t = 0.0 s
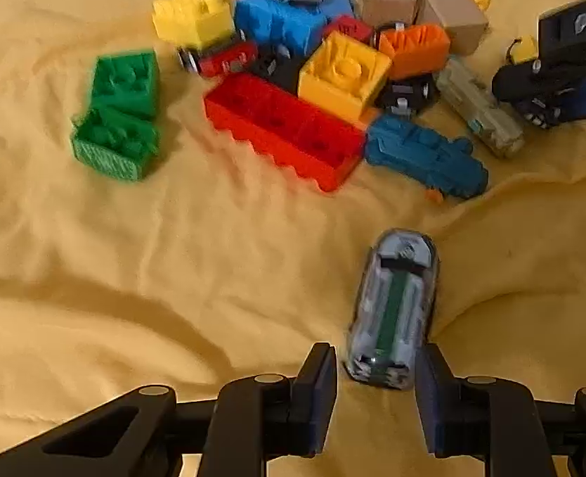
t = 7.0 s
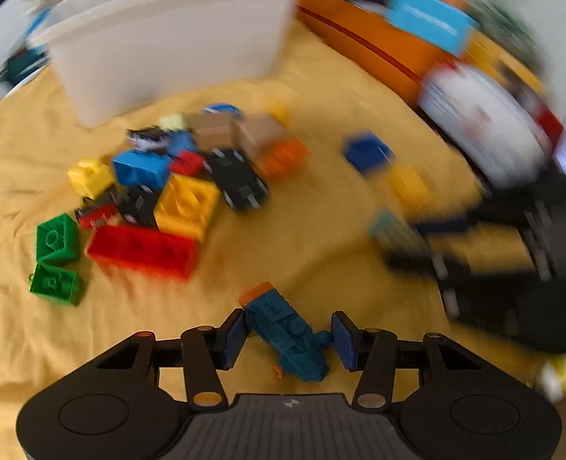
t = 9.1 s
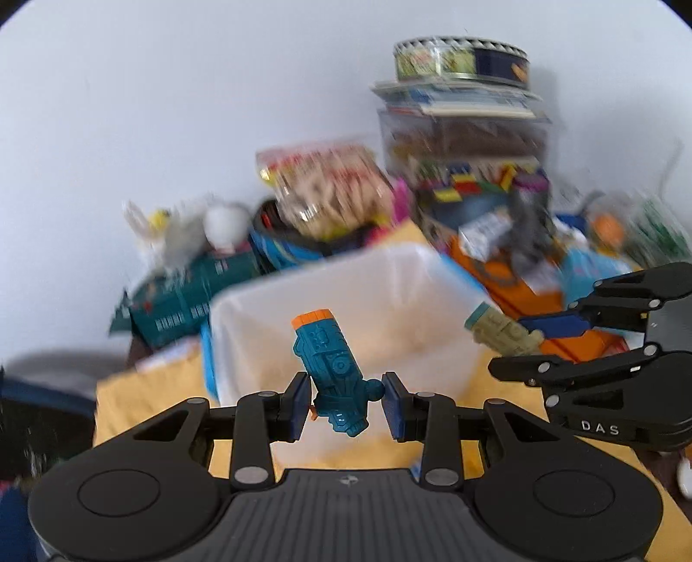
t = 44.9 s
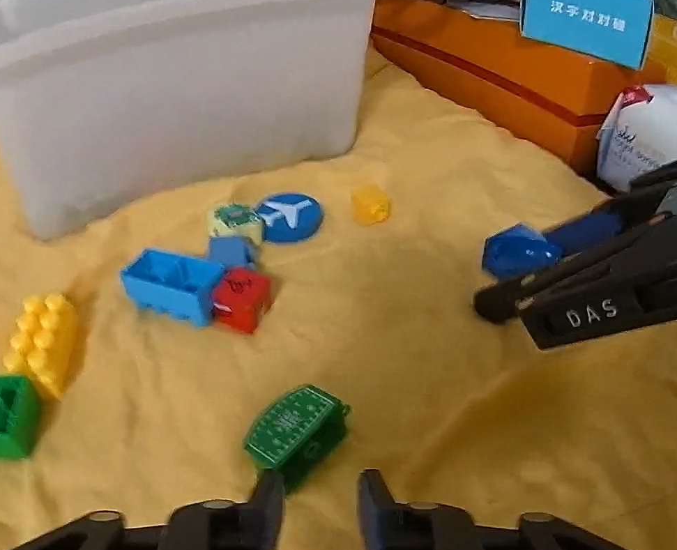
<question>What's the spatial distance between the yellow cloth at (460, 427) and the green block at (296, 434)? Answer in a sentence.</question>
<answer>My estimate is 6.6 cm.</answer>
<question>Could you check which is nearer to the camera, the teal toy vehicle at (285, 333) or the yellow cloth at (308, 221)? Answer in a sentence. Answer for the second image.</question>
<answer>That's the teal toy vehicle.</answer>
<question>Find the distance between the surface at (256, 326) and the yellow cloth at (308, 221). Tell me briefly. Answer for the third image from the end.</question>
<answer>Approximately 8.6 cm.</answer>
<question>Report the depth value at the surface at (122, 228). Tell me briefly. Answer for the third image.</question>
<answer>About 55.6 cm.</answer>
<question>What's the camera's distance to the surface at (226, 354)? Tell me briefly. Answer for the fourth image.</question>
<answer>Roughly 22.1 cm from the viewpoint.</answer>
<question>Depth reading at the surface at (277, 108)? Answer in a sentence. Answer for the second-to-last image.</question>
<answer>The depth is 55.4 cm.</answer>
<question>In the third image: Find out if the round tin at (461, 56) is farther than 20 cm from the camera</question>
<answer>yep</answer>
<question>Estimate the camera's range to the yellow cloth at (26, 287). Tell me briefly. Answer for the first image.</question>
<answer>About 19.3 cm from the camera.</answer>
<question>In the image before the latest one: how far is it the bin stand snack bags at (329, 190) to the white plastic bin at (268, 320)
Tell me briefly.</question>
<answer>Estimated: 27.6 cm.</answer>
